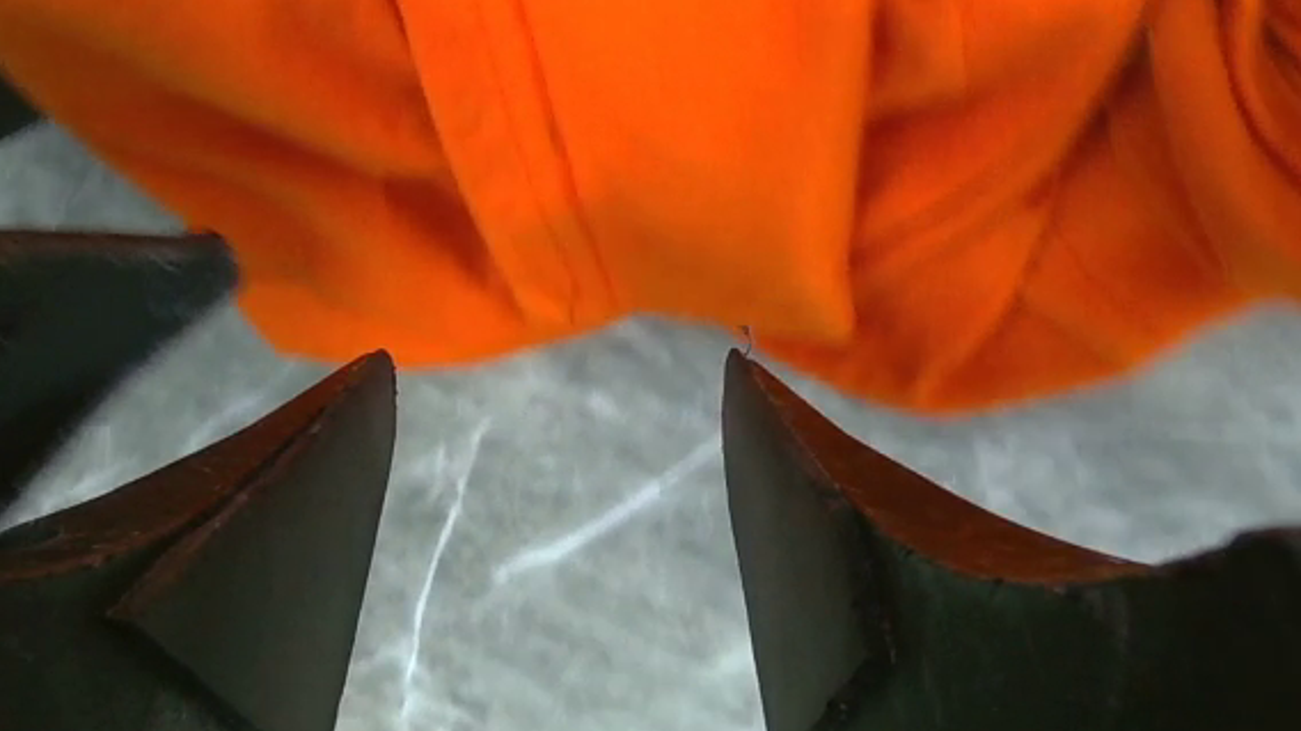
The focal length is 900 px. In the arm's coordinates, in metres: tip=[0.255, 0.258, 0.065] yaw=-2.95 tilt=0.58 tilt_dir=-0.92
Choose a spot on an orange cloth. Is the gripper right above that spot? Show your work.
Orange cloth: at (871, 42)
Going straight down, the gripper lands at: (611, 299)
Error right in the image ≈ 0.045 m
Error up in the image ≈ 0.055 m
Image right, in the arm's axes = (cos(yaw), sin(yaw)) = (cos(-2.95), sin(-2.95)) = (-0.982, -0.190)
Image up, in the arm's axes = (-sin(yaw), cos(yaw)) = (0.190, -0.982)
Move = error right × image right + error up × image up = 0.045 × (-0.982, -0.190) + 0.055 × (0.190, -0.982) = (-0.034, -0.063) m
New position = tip + move = (0.255, 0.258) + (-0.034, -0.063) = (0.221, 0.195) m
Distance to move = √((-0.034)² + (-0.063)²) = 0.072 m
Lined up (within 0.02 m)? 0.072 ≥ 0.02, so no
